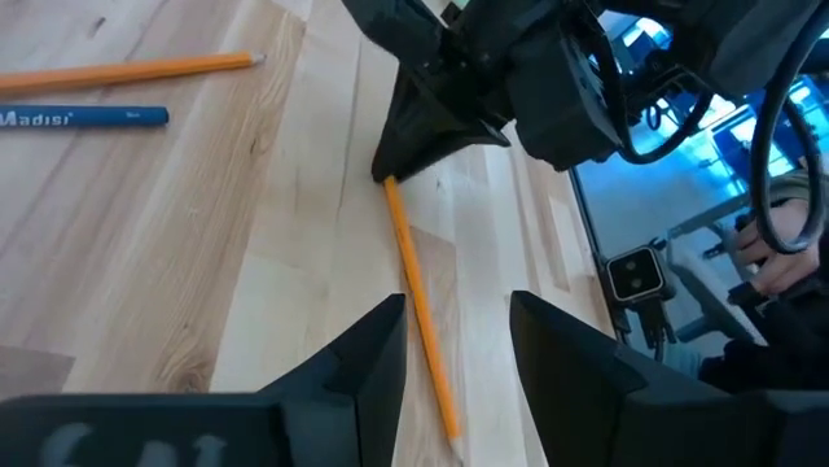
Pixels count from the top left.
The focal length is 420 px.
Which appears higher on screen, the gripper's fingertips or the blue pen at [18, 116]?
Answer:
the blue pen at [18, 116]
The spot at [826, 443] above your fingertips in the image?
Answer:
no
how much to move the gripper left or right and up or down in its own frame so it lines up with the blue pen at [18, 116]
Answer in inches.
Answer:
left 6.4 in, then up 1.8 in
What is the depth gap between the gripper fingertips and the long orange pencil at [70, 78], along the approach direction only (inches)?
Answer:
about 3.6 in
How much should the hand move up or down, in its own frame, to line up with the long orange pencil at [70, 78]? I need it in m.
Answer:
up 0.059 m
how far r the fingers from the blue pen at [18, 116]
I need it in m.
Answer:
about 0.182 m
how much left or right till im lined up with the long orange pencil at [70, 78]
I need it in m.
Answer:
left 0.159 m
